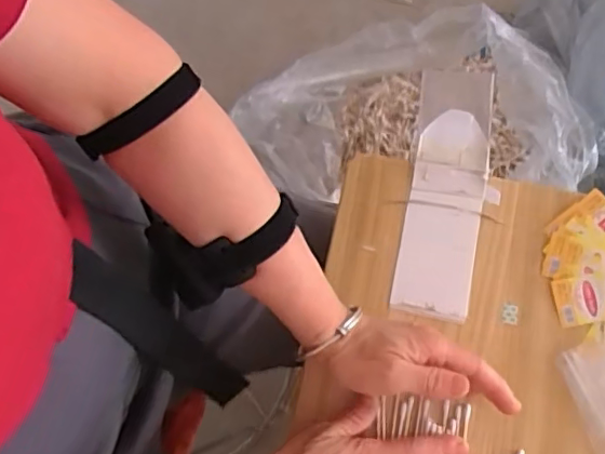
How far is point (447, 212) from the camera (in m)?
0.508
